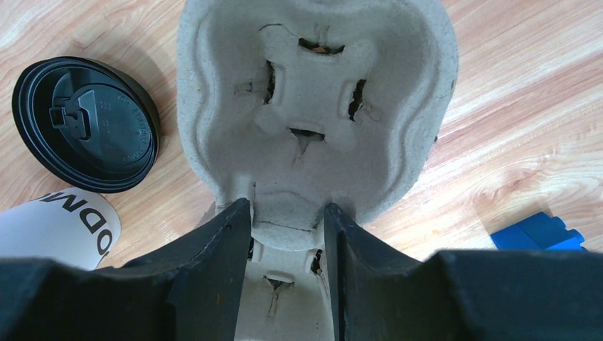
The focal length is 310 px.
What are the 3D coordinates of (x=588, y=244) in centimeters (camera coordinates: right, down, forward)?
(21.2, 5.5, 22.2)

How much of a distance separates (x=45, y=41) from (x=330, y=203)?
22.1 cm

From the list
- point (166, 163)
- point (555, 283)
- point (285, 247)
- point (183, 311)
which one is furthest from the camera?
point (166, 163)

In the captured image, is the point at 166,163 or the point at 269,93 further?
the point at 166,163

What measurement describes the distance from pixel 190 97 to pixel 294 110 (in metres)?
0.058

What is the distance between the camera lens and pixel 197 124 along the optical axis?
0.419 feet

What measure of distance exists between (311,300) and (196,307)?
0.152 m

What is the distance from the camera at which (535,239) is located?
0.660 ft

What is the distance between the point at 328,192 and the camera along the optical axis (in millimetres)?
145

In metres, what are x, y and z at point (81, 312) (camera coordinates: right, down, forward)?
(-0.028, 0.018, 0.038)

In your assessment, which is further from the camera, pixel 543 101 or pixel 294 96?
pixel 543 101

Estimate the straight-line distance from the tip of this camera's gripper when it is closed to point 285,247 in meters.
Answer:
0.021

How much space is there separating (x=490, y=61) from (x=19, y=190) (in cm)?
36.5

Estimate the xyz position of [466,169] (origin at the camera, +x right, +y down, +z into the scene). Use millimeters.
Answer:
(116, 0, 209)

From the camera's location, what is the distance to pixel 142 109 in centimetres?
19.3

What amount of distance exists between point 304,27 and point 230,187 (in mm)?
80

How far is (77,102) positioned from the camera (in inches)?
7.98

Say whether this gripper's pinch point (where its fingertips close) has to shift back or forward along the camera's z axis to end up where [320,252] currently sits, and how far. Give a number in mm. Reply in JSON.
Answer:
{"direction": "forward", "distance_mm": 53}

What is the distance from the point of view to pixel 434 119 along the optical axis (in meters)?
0.114

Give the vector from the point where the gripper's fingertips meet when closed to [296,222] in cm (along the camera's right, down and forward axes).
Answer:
(0.5, 0.7, -0.5)

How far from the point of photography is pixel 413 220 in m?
0.228

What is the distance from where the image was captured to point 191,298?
0.067 meters

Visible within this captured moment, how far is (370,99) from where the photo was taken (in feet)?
0.477

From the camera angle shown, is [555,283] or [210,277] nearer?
[555,283]

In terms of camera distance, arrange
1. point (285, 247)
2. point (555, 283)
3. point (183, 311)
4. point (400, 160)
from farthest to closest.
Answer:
point (285, 247) > point (400, 160) > point (183, 311) > point (555, 283)

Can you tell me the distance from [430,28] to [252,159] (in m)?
0.094

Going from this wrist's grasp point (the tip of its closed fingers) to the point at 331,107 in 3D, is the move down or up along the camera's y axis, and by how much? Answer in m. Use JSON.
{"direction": "up", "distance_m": 0.050}
